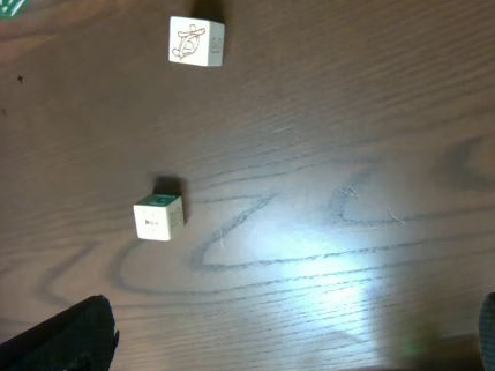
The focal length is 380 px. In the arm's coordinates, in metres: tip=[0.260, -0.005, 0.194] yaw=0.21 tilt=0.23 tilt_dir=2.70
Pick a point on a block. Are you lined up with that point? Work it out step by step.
Block: pixel (195, 35)
Where the gripper would land: (342, 155)
Gap right in the image ≈ -0.101 m
Gap up in the image ≈ 0.087 m
Image right, in the arm's axes = (cos(yaw), sin(yaw)) = (cos(0.21), sin(0.21)) = (0.978, 0.208)
Image up, in the arm's axes = (-sin(yaw), cos(yaw)) = (-0.208, 0.978)
Move = gap right * image right + gap up * image up = -0.101 * (0.978, 0.208) + 0.087 * (-0.208, 0.978) = (-0.117, 0.064) m
Goal = tip + move = (0.260, -0.005) + (-0.117, 0.064) = (0.143, 0.059) m
Length of the move = sqrt((-0.117)^2 + 0.064^2) = 0.133 m
Lined up (within 0.02 m)? 0.133 >= 0.02, so no
